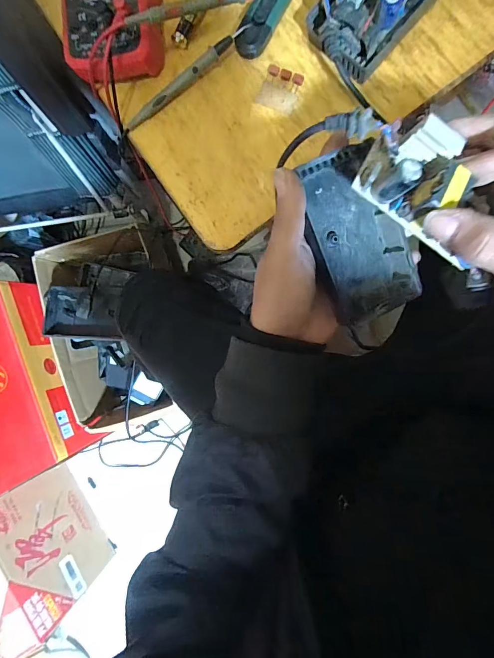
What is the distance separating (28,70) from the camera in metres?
0.43

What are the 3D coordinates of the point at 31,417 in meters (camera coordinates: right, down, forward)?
(-0.405, 0.167, 0.688)

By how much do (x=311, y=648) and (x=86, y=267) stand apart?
0.76m

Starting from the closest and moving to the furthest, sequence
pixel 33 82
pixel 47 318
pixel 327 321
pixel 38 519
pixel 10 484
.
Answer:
pixel 327 321
pixel 33 82
pixel 10 484
pixel 47 318
pixel 38 519

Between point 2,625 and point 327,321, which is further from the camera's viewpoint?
point 2,625

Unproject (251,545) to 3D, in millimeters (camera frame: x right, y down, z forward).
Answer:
(4, 165, 279)

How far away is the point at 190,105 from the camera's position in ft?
1.19

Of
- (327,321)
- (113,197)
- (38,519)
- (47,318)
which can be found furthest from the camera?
(38,519)

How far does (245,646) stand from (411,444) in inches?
7.43

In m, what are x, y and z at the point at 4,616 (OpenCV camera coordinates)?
(-0.474, 0.562, 0.717)

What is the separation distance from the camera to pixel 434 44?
325 mm

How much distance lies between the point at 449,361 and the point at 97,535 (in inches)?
39.64

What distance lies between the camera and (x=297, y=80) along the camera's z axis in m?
0.34

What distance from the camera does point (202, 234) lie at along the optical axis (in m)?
0.37

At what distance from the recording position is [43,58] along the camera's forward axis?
0.42m

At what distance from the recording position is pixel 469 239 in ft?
0.65

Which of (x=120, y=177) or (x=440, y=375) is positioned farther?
(x=120, y=177)

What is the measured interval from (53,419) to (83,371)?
0.14 meters

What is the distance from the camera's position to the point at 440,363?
0.993 feet

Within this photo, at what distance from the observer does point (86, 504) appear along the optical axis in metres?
0.99

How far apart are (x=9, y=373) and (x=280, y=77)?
2.152 ft

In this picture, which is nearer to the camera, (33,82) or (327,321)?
(327,321)

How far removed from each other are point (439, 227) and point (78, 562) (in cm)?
107.3
